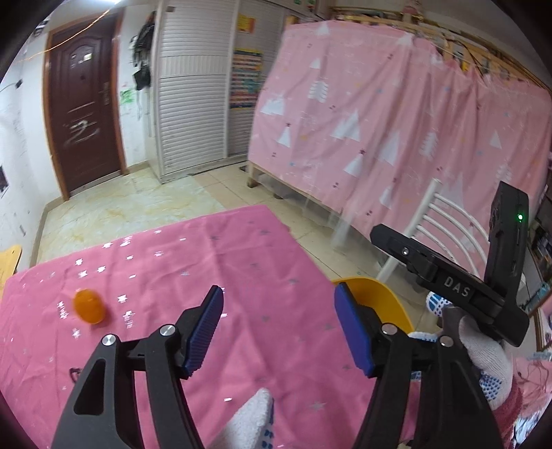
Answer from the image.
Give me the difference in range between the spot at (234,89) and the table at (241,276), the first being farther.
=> Roughly 151.4 cm.
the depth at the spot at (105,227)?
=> Roughly 129.4 cm.
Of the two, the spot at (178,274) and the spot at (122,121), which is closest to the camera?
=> The spot at (178,274).
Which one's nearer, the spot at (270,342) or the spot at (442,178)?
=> The spot at (270,342).
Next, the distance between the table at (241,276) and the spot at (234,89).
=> Roughly 219.2 cm.
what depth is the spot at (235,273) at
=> Roughly 25.9 cm.
